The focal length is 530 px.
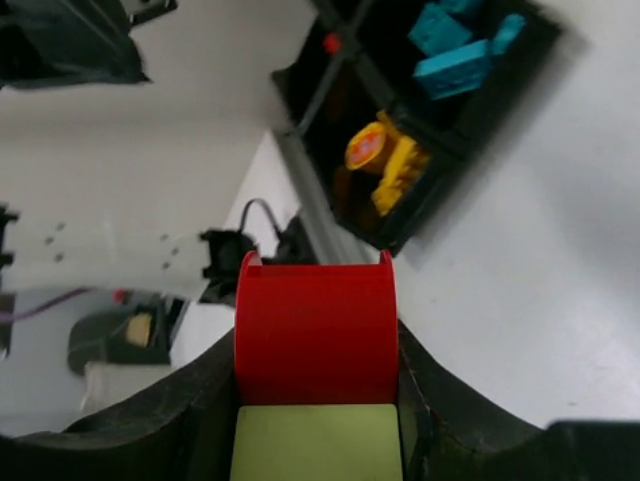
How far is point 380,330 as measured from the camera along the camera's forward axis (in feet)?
0.344

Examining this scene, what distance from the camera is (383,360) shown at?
0.103 meters

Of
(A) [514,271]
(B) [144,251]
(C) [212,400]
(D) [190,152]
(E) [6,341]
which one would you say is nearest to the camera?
(C) [212,400]

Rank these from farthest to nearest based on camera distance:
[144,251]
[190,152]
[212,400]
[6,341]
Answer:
[6,341]
[190,152]
[144,251]
[212,400]

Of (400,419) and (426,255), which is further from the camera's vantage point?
(426,255)

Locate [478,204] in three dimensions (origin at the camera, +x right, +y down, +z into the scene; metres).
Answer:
(0.138, -0.031, 0.454)

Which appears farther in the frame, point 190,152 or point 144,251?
point 190,152

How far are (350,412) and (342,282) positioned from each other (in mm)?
27

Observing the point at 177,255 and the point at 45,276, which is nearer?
the point at 45,276

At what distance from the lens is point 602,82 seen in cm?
36.6

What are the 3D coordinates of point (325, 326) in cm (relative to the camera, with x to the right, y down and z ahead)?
(0.1, 1.7, 10.5)

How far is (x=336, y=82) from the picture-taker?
0.551 meters

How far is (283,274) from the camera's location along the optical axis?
11.4cm

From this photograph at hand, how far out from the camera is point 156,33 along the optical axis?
27.72 inches

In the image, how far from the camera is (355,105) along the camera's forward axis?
1.894 ft

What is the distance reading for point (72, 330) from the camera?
112.94 inches

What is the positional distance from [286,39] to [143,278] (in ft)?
1.341

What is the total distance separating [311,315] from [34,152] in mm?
792

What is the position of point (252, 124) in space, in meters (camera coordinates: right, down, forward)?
(-0.105, -0.181, 0.843)

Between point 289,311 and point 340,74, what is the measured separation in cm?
47.5

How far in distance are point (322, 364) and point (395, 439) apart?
20 millimetres

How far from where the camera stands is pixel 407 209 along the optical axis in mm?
477

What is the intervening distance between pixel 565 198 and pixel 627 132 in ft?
0.197
